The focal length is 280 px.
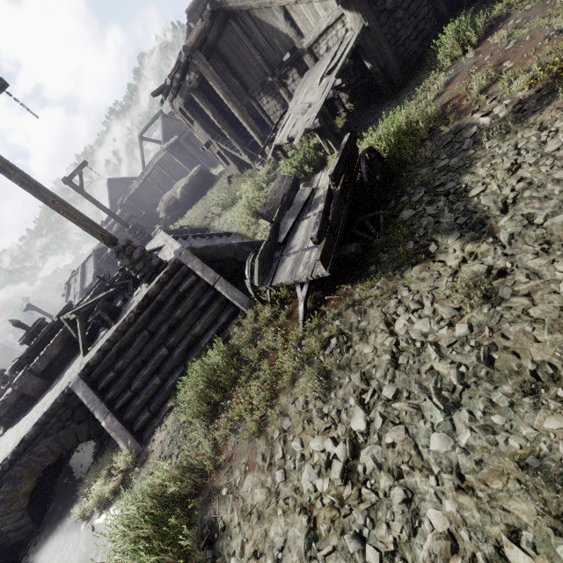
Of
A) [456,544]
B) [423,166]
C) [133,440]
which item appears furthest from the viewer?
[133,440]

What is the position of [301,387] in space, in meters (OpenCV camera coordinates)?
(0.26, 1.37, 3.65)

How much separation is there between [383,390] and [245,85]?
14925 mm

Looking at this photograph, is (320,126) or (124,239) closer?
(124,239)

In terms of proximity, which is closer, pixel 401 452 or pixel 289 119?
pixel 401 452

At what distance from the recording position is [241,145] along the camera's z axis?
13.8 metres

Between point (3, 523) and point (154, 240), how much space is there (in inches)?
434

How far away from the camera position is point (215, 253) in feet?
23.4

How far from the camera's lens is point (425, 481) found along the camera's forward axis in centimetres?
230

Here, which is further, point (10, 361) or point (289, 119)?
point (10, 361)

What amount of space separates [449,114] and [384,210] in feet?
8.58

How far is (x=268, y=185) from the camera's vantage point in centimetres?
1154

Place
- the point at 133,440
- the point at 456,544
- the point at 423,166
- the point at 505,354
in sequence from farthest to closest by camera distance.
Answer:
the point at 133,440 > the point at 423,166 > the point at 505,354 > the point at 456,544

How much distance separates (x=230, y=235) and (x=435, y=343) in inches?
358

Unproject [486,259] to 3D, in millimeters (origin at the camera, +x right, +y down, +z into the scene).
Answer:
(2272, -238, 3113)

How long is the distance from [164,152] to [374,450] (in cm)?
3529

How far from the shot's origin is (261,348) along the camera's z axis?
4.90 m

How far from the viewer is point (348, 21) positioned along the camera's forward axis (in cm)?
773

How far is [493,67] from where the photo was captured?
17.9 feet

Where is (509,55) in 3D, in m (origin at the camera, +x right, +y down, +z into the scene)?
(4.30, -4.25, 5.30)

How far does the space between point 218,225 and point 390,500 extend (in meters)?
12.5

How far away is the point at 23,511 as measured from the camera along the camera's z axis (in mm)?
6395

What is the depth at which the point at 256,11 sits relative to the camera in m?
9.67
